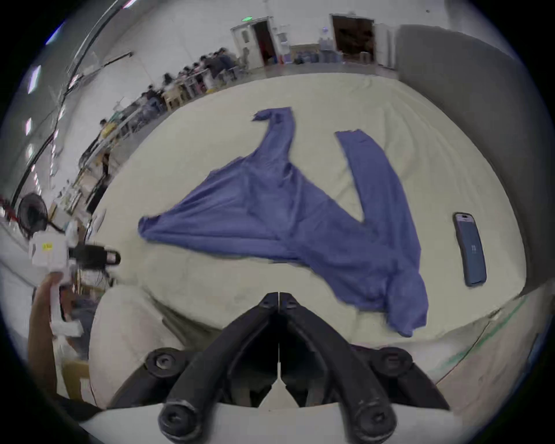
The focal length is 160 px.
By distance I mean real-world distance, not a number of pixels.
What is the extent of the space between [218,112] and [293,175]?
65.2 centimetres

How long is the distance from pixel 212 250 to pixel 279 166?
23.2 cm

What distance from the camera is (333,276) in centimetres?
24.2

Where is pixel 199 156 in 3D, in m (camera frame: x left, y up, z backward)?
(0.257, 0.216, -0.474)

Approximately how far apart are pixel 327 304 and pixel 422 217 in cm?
25.2

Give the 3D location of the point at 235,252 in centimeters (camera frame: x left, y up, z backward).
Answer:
(7.7, -5.6, -29.4)

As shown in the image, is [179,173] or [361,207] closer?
[361,207]

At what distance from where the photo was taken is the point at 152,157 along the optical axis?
0.617 m

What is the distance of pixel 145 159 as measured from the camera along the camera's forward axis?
652 millimetres

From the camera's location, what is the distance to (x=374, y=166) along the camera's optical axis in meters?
0.319

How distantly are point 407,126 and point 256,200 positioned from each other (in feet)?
1.832

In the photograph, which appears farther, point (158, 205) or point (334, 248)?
point (158, 205)

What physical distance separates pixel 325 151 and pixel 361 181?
11.9cm

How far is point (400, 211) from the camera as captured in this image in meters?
0.256

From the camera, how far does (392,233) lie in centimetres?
24.5

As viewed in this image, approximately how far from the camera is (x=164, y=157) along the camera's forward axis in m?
0.565

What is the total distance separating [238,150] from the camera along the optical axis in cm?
43.5

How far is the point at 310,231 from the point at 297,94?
69.2cm

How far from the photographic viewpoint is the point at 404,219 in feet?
0.809

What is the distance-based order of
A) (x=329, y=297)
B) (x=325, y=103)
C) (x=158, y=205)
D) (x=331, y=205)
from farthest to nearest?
(x=325, y=103) → (x=158, y=205) → (x=331, y=205) → (x=329, y=297)

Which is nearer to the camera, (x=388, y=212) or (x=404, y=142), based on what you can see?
(x=388, y=212)

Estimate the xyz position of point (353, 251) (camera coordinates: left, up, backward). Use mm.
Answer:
(-122, -47, -242)

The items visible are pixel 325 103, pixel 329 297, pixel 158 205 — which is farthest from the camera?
pixel 325 103
